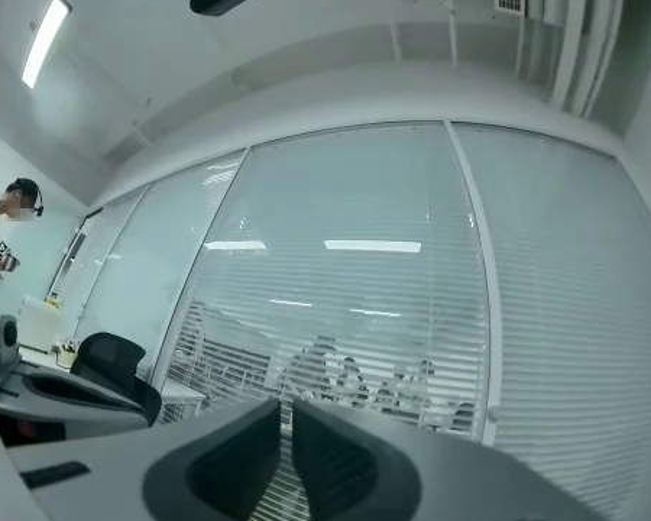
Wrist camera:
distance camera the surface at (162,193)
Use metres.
1.301
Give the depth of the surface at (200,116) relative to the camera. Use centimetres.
197.6
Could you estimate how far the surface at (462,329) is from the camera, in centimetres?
51.1
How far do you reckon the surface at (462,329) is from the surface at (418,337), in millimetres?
116
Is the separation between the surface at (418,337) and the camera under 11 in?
No.
